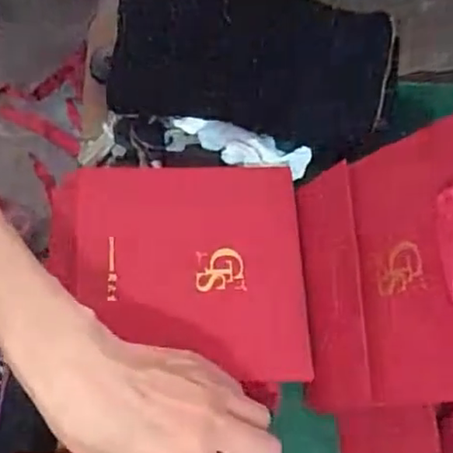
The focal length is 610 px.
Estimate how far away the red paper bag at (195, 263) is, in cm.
38.0
